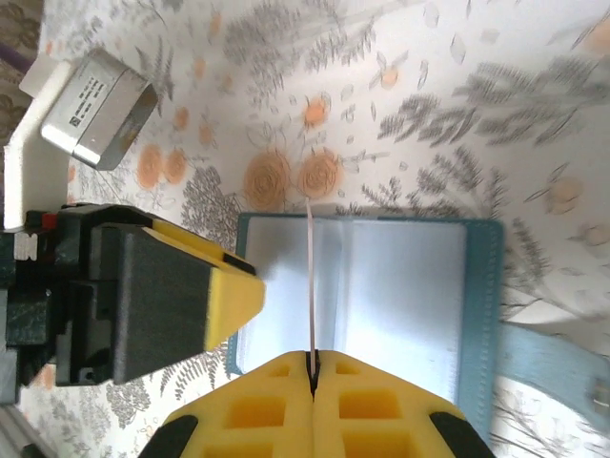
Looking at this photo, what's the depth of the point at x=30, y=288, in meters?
0.125 m from the camera.
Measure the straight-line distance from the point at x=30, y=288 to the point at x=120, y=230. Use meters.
That's roughly 0.035 m.
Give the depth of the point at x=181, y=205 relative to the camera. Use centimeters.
Estimated at 29.7 cm.
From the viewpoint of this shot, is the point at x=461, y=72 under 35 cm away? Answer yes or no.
Yes
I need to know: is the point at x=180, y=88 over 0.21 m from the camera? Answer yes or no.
Yes
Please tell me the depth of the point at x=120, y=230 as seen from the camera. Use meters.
0.144 m, roughly.
